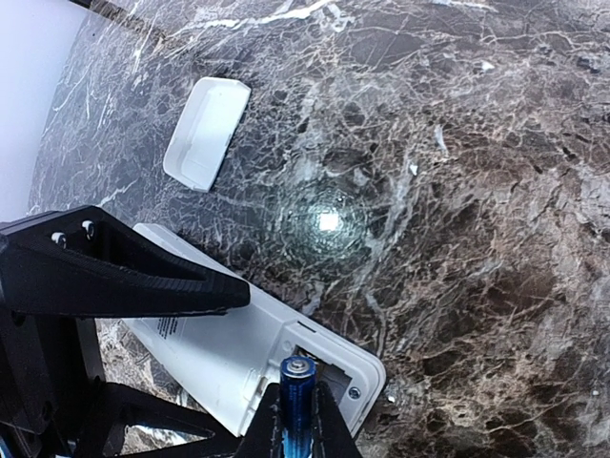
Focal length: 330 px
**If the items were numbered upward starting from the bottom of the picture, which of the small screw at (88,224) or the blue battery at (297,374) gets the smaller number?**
the blue battery

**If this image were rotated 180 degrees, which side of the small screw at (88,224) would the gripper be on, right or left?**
left

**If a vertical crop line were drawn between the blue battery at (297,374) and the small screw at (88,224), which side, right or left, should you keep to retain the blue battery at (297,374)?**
right

